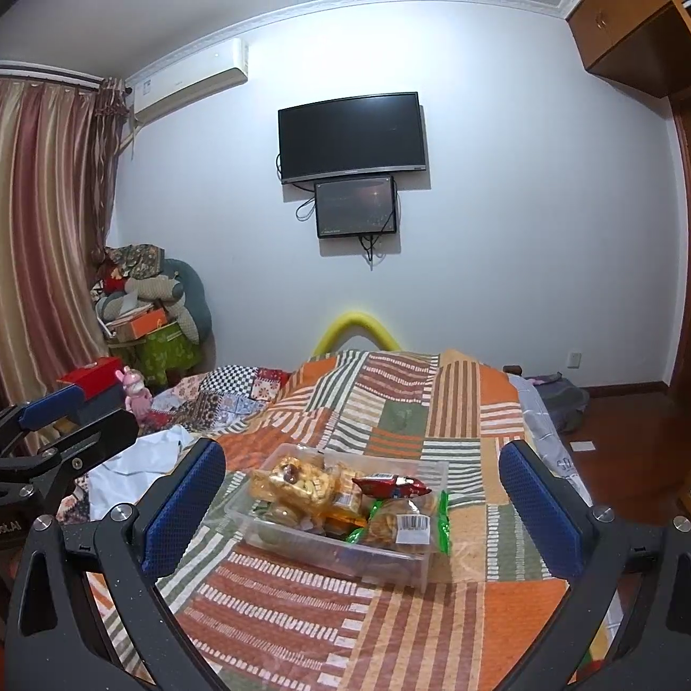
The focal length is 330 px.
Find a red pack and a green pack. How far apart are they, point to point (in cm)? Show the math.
Red pack: pixel (392, 484), depth ≈ 36.0 cm
Green pack: pixel (443, 524), depth ≈ 29.1 cm
Difference in the image plane ≈ 5.1 cm
Depth difference = 36.0 - 29.1 = 6.9 cm
Total distance = sqrt(difference in the image plane^2 + depth difference^2) = sqrt(5.1^2 + 6.9^2) = 8.6 cm
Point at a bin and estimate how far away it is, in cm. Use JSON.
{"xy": [333, 553], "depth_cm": 31.1}
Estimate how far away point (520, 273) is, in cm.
152.5
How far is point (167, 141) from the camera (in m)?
1.51
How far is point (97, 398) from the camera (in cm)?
93.4
